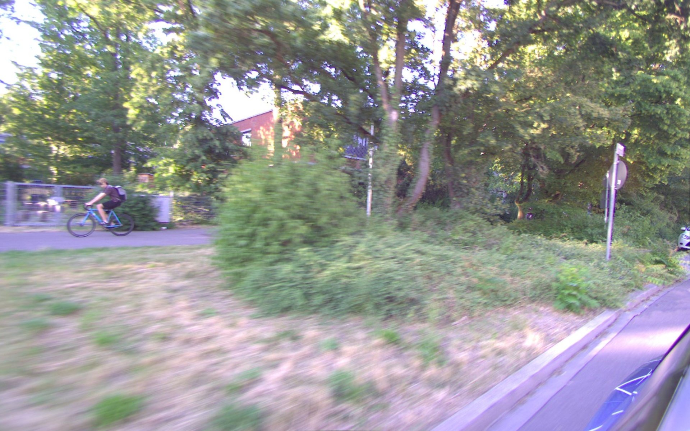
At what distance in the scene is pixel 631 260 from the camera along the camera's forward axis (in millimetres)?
8301

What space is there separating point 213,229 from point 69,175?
25.6 m

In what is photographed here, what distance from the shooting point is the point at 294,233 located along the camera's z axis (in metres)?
5.04

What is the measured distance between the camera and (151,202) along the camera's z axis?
13.3 m

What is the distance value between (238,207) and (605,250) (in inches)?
357

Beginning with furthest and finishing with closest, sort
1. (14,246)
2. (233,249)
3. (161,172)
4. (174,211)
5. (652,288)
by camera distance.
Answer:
(161,172) → (174,211) → (14,246) → (652,288) → (233,249)

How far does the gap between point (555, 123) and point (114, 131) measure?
24.2m

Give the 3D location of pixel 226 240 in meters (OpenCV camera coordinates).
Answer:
(-1.69, 0.42, 5.29)

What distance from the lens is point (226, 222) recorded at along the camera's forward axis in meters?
5.48

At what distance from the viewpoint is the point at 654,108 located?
1130cm

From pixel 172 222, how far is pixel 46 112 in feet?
50.5

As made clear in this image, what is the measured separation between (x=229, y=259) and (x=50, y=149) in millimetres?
22446

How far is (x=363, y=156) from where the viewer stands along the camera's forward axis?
831 cm

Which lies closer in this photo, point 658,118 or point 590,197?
point 658,118

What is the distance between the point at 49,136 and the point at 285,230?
2436 centimetres

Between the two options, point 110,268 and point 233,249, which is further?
point 110,268

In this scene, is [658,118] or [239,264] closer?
[239,264]

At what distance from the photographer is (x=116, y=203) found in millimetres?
10793

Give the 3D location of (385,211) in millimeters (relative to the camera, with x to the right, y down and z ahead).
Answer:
(1050, -1, 8259)

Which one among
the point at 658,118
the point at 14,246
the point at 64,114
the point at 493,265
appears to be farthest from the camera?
the point at 64,114

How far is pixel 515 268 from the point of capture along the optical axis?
19.0ft

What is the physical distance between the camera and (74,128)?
75.8 ft

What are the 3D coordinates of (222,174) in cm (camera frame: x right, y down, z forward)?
(-188, -56, 568)
